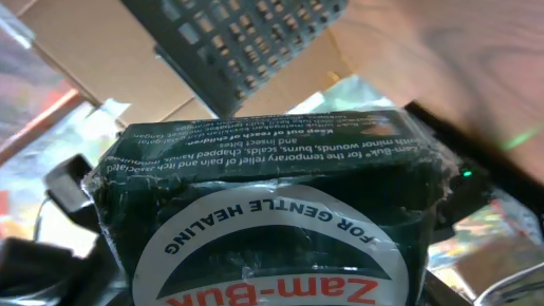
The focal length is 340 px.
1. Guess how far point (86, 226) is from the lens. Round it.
12 in
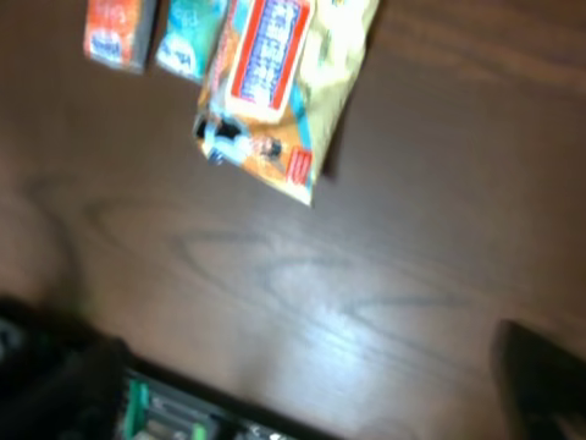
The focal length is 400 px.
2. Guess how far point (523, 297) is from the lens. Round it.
13 in
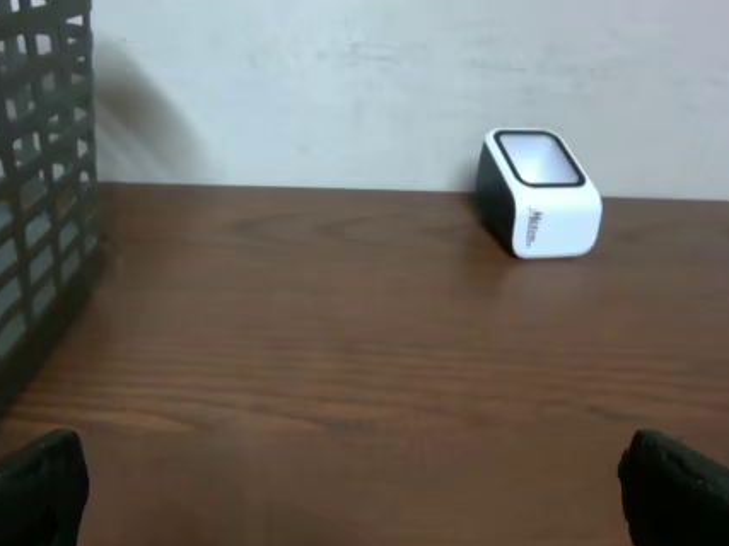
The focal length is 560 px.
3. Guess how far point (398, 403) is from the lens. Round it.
14 in
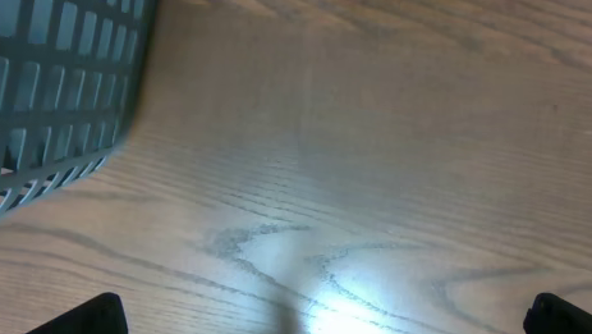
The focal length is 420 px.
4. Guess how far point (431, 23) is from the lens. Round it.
14 in
